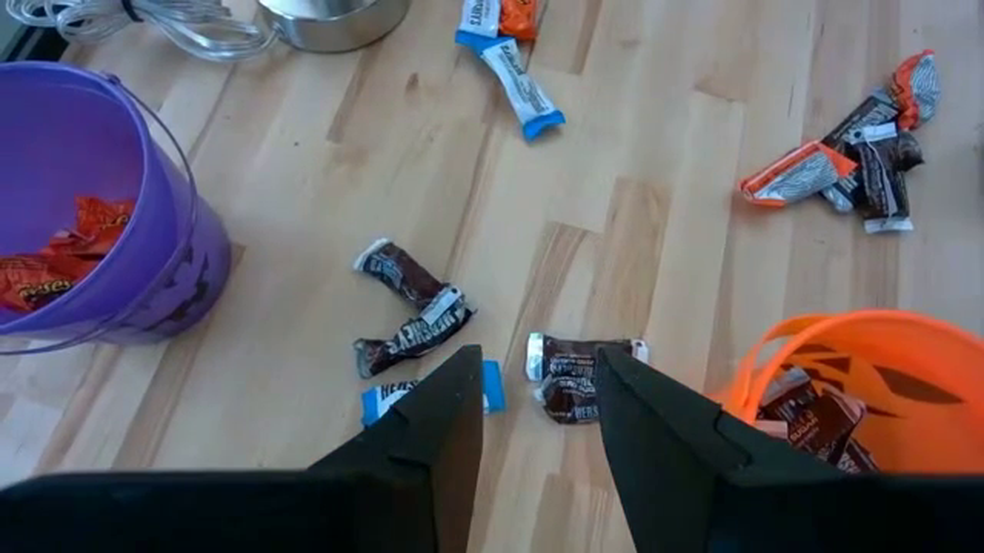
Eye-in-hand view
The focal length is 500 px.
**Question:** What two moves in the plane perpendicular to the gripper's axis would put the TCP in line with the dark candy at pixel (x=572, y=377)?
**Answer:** right by 3.7 centimetres, down by 10.9 centimetres

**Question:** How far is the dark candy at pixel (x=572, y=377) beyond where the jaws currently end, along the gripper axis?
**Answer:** 17.8 centimetres

